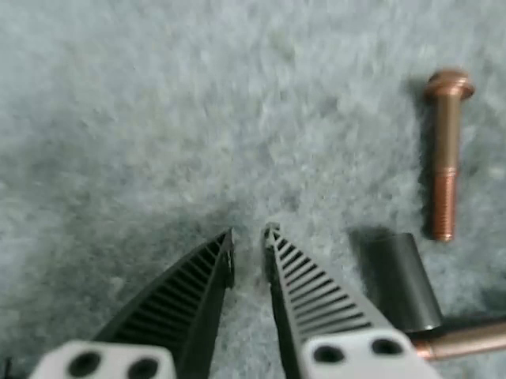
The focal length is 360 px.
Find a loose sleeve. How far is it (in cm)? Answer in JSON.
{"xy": [399, 280], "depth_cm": 12.8}
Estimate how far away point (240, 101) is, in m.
0.175
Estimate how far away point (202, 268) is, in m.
0.115
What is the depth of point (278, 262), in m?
0.108
